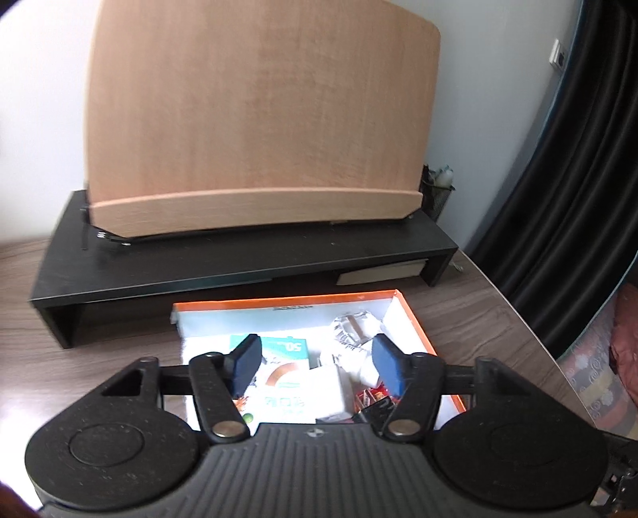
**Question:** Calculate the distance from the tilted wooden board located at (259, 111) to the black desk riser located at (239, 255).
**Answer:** 0.140 metres

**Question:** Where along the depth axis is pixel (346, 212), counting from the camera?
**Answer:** 0.333 metres

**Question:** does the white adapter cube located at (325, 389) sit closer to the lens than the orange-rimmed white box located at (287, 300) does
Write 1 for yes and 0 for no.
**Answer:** 1

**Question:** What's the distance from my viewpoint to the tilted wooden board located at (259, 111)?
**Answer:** 0.251 metres

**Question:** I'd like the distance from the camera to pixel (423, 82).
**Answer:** 0.302 metres

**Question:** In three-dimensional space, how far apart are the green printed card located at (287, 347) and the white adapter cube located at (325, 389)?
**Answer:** 0.057 metres

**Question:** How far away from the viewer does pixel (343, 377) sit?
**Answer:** 0.223 metres

